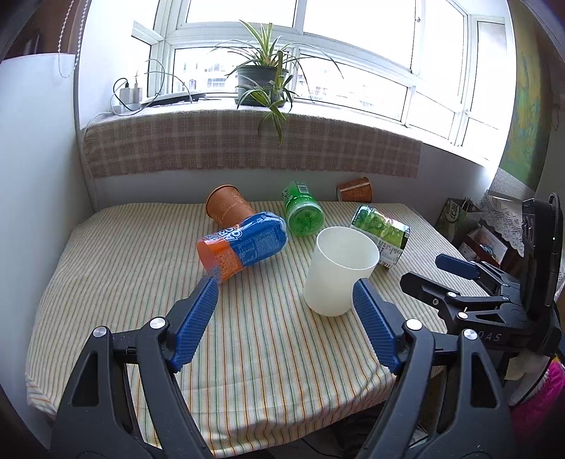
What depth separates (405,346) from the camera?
0.064 metres

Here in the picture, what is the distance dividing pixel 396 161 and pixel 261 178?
0.387 m

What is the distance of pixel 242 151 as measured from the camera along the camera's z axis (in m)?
0.450

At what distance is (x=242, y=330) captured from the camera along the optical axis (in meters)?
0.228

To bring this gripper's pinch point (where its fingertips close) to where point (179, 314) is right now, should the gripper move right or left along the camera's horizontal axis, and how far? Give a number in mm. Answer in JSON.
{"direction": "left", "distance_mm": 42}

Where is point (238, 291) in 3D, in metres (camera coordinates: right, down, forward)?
(-0.059, 0.088, 0.276)

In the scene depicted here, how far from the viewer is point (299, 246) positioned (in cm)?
36.9

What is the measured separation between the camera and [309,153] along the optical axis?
48.7 cm

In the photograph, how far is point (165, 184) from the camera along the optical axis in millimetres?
445

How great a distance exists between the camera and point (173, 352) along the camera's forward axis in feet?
0.198

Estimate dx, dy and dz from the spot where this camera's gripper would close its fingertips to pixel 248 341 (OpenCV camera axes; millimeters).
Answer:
(-39, 96, 86)

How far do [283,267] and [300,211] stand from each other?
0.098 m

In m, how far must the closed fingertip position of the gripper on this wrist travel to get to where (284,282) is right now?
0.175

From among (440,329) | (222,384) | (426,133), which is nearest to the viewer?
(222,384)

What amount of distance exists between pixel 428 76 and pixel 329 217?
1.646 meters

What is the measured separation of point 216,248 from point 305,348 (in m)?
0.157

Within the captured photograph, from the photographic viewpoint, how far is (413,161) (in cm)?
56.1

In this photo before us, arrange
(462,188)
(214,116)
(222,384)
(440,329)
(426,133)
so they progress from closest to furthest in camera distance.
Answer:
(222,384) → (440,329) → (214,116) → (462,188) → (426,133)

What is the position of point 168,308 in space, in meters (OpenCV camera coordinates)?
(-0.144, 0.106, 0.233)

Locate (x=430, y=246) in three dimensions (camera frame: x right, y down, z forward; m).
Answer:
(0.335, 0.050, 0.413)

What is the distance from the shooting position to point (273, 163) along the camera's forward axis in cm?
48.2

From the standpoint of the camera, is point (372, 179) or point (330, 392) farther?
point (372, 179)

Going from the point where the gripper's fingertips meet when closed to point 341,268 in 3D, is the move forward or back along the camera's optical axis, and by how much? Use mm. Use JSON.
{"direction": "forward", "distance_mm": 76}

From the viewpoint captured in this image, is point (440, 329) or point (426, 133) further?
point (426, 133)

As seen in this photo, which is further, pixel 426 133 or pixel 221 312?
pixel 426 133

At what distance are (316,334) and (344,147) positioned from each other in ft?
1.407

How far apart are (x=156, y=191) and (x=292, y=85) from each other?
0.970 metres
